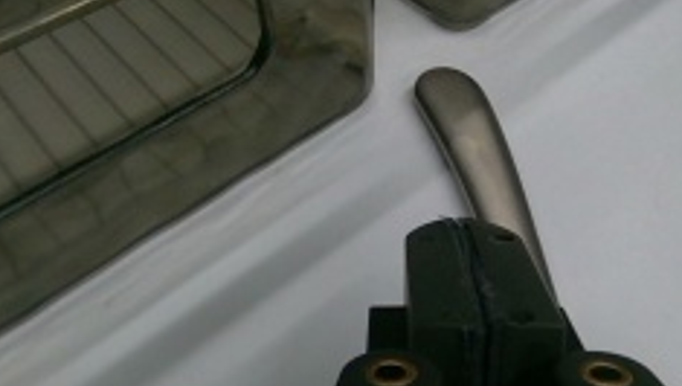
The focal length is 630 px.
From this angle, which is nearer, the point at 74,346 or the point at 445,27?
the point at 74,346

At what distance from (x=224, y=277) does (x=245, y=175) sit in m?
0.028

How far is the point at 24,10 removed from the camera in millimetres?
103

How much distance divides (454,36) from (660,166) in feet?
0.236

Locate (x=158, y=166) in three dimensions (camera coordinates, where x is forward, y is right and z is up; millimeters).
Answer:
(142, -39, 5)

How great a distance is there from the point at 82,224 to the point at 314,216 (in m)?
0.052

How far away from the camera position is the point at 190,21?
0.124 meters

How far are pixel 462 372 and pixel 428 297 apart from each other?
0.035ft

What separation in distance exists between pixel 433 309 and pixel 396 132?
10.0 centimetres

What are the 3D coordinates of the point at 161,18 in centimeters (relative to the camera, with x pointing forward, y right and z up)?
(12.0, -3.2, 3.1)

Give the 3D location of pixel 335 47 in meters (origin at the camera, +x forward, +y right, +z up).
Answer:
(0.155, -0.001, 0.035)

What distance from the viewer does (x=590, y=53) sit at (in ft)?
0.610

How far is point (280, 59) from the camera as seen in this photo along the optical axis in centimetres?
14.5

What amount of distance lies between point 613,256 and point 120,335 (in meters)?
0.115

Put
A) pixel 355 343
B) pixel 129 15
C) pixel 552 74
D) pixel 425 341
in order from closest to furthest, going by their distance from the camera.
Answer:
1. pixel 425 341
2. pixel 129 15
3. pixel 355 343
4. pixel 552 74

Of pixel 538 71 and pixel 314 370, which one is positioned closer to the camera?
pixel 314 370

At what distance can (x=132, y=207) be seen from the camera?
144mm

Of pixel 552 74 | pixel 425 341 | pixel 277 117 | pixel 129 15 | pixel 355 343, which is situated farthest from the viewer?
pixel 552 74

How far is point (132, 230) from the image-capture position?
0.149m

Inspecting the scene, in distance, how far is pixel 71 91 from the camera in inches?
4.64

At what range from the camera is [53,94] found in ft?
0.382

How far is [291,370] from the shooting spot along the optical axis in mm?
135

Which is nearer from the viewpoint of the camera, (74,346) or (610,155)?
(74,346)
